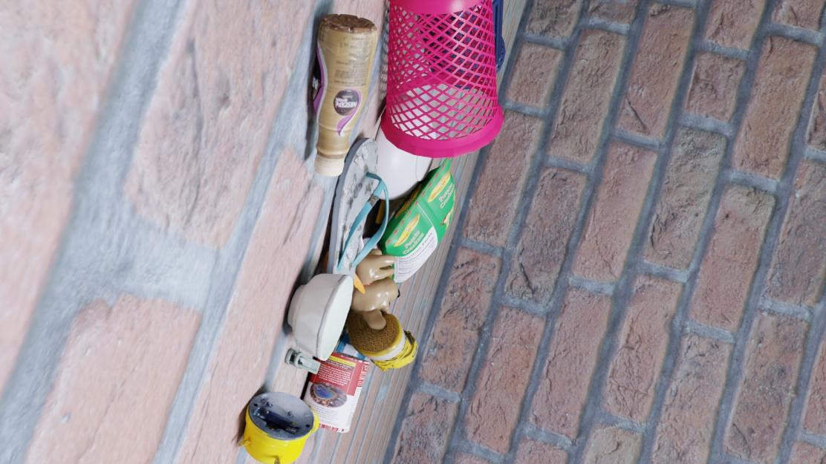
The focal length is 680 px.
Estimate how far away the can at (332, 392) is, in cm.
109.9
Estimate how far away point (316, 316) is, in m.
0.86
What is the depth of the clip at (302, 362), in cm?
95.8
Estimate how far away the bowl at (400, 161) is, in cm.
113.1
